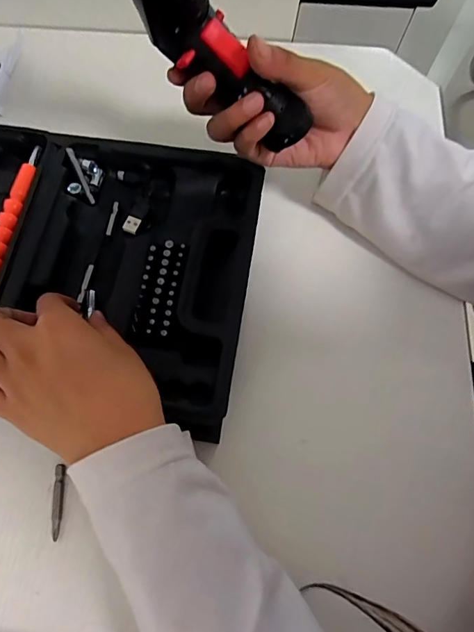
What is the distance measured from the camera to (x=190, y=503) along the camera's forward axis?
0.199 meters

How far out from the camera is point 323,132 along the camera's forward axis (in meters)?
0.324

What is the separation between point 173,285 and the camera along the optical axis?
30.1 centimetres

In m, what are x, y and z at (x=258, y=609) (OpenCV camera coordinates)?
(0.008, 0.134, 0.190)

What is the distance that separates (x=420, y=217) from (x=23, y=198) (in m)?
0.302

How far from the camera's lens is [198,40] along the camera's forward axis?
272mm

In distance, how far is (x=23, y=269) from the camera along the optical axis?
0.302 metres

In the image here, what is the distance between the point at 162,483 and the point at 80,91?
1.302 ft

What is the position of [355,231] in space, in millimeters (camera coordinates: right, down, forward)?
(90, -65, 370)

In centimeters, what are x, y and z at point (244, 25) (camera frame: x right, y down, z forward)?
(0.0, -28.5, 45.6)

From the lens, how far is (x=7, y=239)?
31.2 centimetres

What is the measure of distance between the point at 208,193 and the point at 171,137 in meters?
0.084

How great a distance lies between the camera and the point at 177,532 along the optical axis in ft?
0.616

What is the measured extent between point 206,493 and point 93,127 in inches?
14.23

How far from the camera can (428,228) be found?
35.2 cm

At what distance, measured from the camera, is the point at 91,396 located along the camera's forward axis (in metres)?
0.205
